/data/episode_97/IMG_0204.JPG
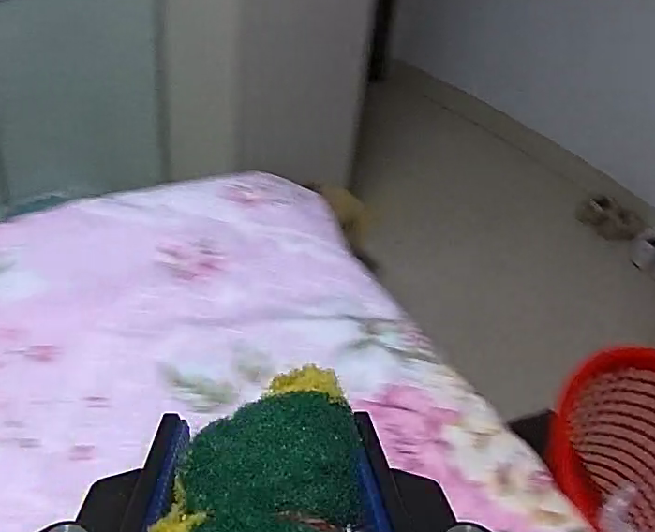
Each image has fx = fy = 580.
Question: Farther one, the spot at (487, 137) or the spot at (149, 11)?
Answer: the spot at (487, 137)

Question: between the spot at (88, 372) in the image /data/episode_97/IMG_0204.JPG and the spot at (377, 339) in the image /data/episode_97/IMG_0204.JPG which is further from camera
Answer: the spot at (377, 339) in the image /data/episode_97/IMG_0204.JPG

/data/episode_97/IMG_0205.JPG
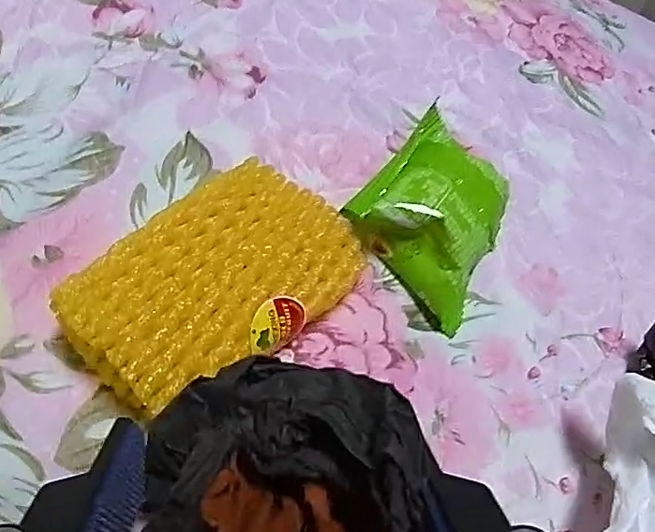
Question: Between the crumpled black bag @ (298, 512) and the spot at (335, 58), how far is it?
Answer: 19.3 centimeters

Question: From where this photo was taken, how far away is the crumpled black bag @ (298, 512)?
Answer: 9.0 centimeters

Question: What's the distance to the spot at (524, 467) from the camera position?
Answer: 15.1 centimeters

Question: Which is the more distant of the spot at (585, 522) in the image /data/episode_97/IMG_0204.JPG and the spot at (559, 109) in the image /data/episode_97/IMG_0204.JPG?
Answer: the spot at (559, 109) in the image /data/episode_97/IMG_0204.JPG

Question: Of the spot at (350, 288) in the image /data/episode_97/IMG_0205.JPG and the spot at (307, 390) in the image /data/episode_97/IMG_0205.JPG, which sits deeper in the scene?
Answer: the spot at (350, 288) in the image /data/episode_97/IMG_0205.JPG

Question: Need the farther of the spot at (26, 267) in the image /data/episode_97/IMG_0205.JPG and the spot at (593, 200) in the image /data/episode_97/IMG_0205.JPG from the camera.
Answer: the spot at (593, 200) in the image /data/episode_97/IMG_0205.JPG

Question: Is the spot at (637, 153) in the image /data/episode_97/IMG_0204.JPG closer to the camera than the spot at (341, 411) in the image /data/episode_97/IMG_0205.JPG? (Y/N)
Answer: N

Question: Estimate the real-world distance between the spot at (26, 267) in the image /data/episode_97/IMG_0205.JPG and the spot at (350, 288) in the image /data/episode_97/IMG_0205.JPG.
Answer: 9.0 centimeters

